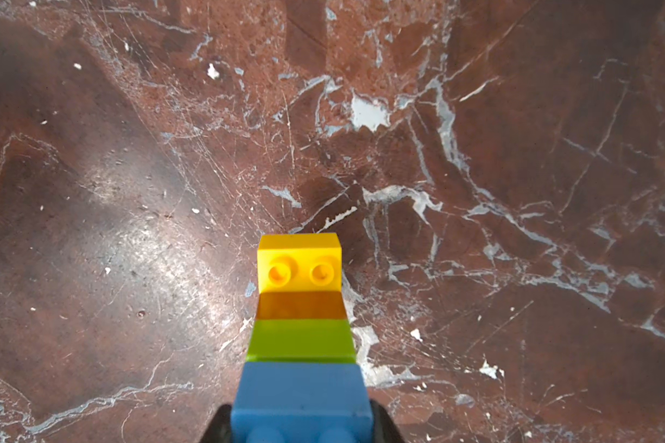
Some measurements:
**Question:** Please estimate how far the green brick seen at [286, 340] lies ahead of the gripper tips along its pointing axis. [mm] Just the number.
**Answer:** 23

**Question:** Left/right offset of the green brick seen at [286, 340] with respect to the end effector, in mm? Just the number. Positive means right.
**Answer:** -5

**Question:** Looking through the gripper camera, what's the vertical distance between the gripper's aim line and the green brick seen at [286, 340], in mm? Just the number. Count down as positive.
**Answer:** -3

